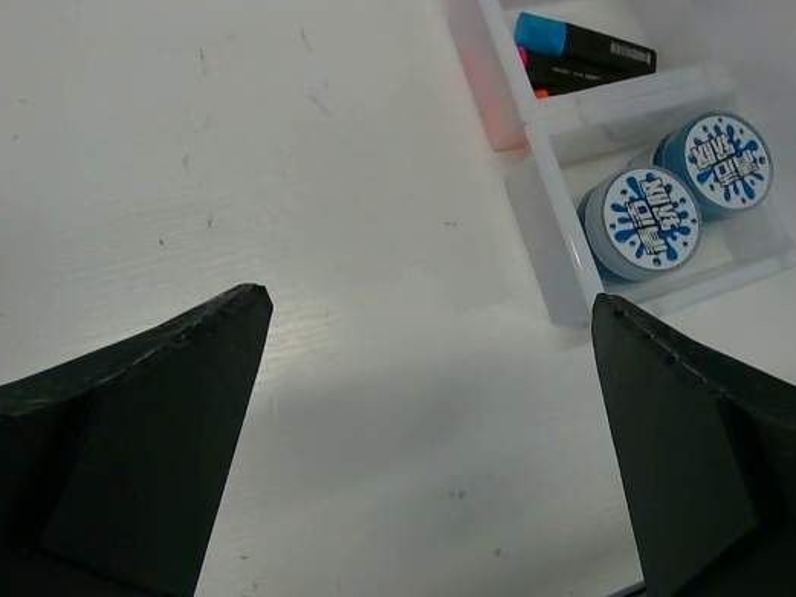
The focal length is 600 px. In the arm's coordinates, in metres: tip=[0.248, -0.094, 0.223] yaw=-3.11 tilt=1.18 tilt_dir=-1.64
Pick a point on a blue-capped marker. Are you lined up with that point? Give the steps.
Blue-capped marker: at (544, 35)
Spot straight below the gripper: (353, 364)
Offset right in the picture ≈ 0.113 m
Offset up in the picture ≈ 0.221 m
Picture right, in the arm's axes = (cos(yaw), sin(yaw)) = (cos(-3.11), sin(-3.11)) = (-1.000, -0.032)
Picture up, in the arm's axes = (-sin(yaw), cos(yaw)) = (0.032, -1.000)
Move = offset right × picture right + offset up × picture up = 0.113 × (-1.000, -0.032) + 0.221 × (0.032, -1.000) = (-0.106, -0.225) m
Goal = tip + move = (0.248, -0.094) + (-0.106, -0.225) = (0.142, -0.319) m
Length of the move = √((-0.106)² + (-0.225)²) = 0.249 m
Lined up (within 0.02 m)? 0.249 ≥ 0.02, so no
